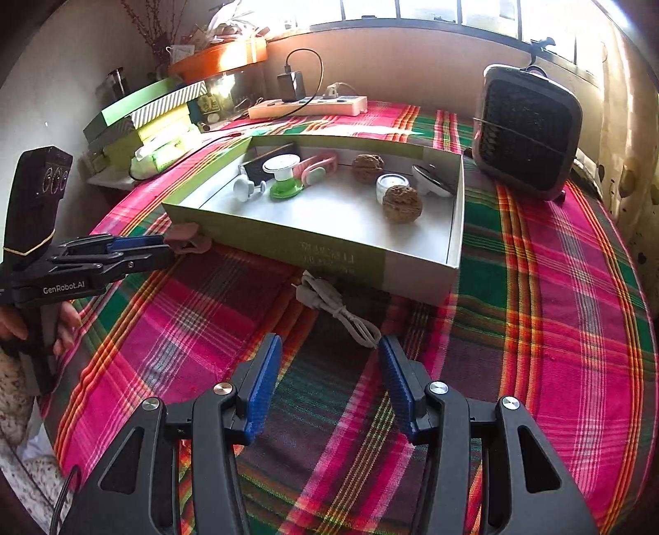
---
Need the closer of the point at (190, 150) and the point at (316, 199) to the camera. point at (316, 199)
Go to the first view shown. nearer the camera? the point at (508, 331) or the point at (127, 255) point at (508, 331)
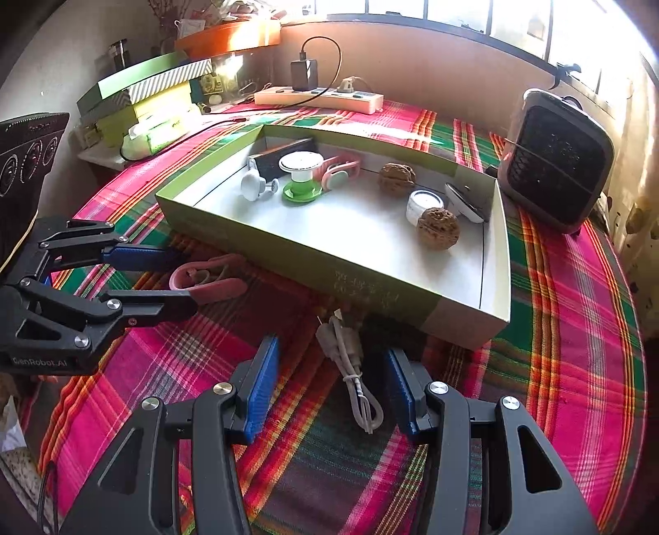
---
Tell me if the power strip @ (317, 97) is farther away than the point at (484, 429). yes
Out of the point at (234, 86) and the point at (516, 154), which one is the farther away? point at (234, 86)
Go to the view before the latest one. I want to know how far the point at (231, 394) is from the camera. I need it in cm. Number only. 7.3
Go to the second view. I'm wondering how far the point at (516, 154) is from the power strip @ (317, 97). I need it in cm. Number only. 34.4
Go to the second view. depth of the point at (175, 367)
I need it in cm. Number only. 11.7
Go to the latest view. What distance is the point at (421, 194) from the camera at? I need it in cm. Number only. 17.7
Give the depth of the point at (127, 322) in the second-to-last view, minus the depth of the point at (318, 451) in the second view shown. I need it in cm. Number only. 6.3
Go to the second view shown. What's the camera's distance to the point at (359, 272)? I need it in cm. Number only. 11.5
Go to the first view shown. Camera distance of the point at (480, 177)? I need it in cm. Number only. 22.6
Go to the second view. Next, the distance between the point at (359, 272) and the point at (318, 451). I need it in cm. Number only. 8.6
